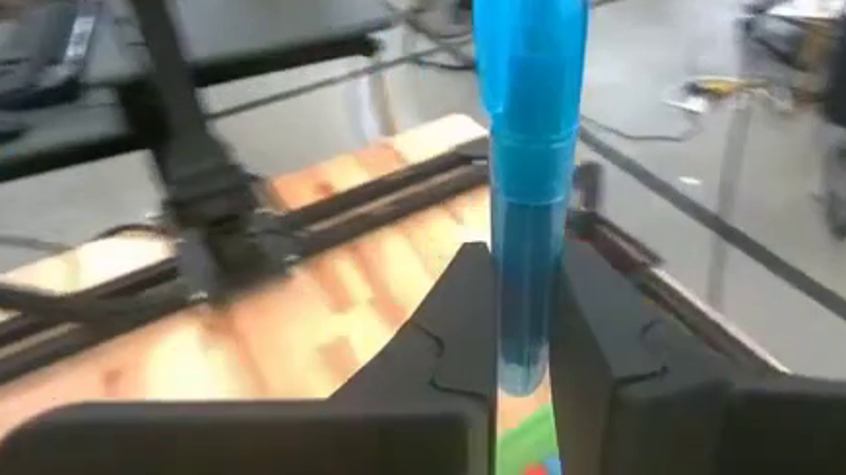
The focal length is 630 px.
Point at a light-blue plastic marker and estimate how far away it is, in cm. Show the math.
Position in the image: (528, 99)
Endpoints: (486, 110), (579, 110)
Span in pixels = 579 − 486 = 93 px
Physical span ≈ 1.2 cm
Depth = focal length × physical span ÷ span in pixels = 630 × 1.2 ÷ 93 = 8.1 cm
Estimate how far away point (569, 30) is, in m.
0.077
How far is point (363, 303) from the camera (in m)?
0.697
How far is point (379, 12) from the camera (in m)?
1.026
